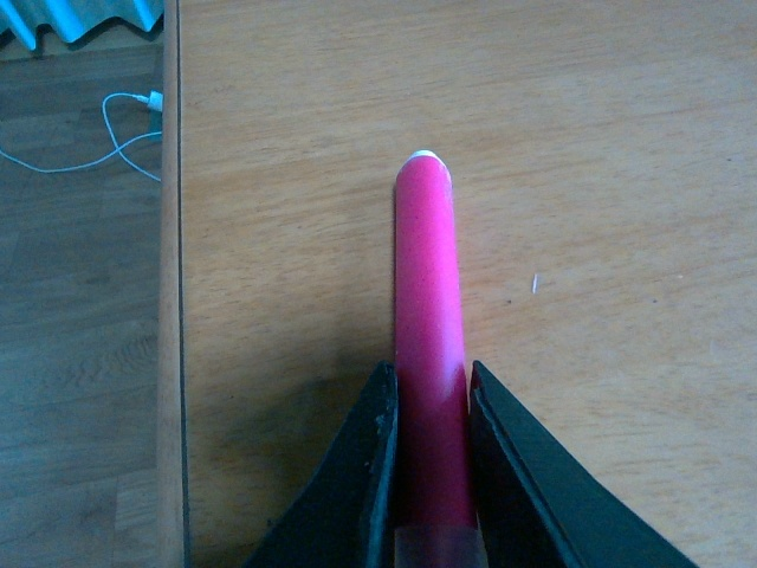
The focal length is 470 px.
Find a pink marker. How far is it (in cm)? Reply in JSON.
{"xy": [434, 509], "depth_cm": 8.1}
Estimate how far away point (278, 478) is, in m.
0.101
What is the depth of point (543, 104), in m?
0.174
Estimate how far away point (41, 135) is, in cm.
93.0
